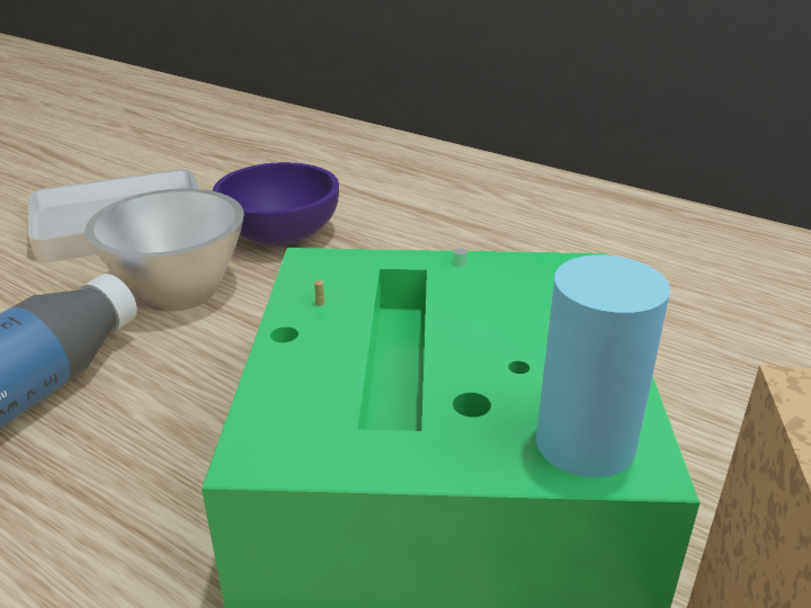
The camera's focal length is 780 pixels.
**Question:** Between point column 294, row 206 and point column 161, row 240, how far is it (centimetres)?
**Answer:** 11

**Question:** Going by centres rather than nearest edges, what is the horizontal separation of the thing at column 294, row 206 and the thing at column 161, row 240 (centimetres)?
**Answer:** 9

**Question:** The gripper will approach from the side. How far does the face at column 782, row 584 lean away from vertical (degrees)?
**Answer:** 0

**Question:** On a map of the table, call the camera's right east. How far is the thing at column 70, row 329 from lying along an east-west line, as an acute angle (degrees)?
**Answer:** 62

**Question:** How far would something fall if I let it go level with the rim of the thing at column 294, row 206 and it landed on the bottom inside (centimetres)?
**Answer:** 3

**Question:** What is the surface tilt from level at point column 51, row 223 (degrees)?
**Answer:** 0

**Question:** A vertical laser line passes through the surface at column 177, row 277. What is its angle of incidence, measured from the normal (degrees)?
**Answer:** 66

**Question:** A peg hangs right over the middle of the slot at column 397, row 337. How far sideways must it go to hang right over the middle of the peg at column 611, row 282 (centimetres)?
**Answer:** 9

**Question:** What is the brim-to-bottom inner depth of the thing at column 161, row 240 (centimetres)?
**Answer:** 5

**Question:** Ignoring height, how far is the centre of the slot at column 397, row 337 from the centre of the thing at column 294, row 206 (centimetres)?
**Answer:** 24

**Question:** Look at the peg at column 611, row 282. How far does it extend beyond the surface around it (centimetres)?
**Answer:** 6

